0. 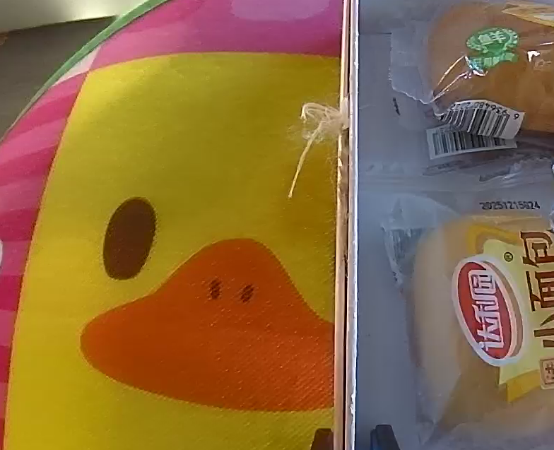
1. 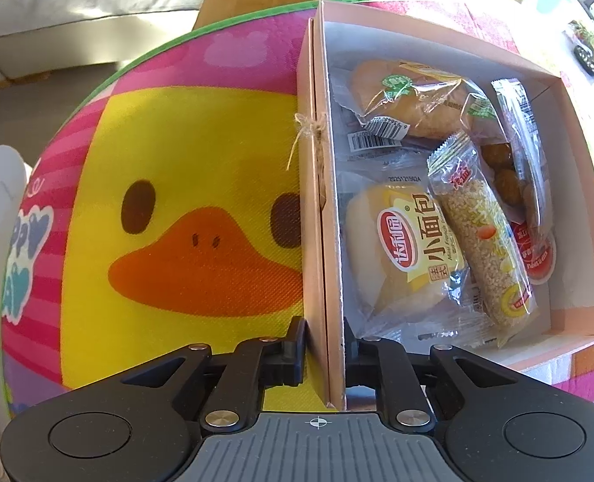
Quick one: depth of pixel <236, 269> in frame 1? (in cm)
15.9
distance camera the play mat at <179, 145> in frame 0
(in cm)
20.2
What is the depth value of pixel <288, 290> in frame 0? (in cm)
16.5
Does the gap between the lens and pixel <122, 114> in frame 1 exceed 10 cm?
yes
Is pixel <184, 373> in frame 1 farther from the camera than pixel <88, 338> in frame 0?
no
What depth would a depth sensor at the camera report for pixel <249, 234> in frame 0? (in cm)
17.8
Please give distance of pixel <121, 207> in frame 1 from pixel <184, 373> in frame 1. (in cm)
14.1
